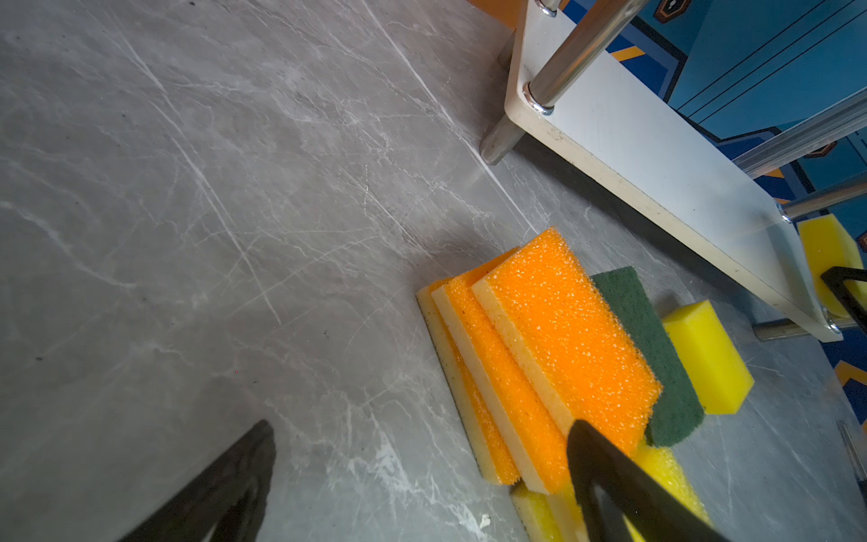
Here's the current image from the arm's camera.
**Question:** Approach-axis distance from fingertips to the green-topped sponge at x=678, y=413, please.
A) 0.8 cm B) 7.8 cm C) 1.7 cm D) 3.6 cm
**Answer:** B) 7.8 cm

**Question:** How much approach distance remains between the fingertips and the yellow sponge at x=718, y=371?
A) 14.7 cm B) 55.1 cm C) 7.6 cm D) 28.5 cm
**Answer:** A) 14.7 cm

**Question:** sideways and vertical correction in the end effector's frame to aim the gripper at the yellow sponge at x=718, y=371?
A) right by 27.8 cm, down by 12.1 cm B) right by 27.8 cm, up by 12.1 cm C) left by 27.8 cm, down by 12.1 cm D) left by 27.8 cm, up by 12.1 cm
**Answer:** A) right by 27.8 cm, down by 12.1 cm

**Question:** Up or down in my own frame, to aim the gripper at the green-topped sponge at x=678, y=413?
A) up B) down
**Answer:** B) down

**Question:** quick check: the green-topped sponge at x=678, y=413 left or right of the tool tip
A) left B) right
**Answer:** B) right

